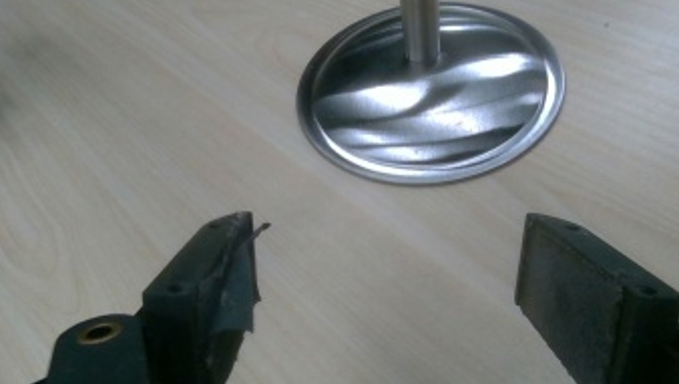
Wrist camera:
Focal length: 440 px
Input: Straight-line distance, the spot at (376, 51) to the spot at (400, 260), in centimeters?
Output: ~13.6 cm.
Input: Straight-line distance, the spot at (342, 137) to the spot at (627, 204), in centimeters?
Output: ~13.6 cm.
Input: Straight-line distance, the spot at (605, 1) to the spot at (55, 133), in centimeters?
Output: ~35.5 cm.
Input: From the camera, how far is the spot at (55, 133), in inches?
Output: ~11.4 in.
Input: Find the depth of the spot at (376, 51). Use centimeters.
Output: ~26.5 cm.
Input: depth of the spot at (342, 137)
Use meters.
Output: ~0.233 m.
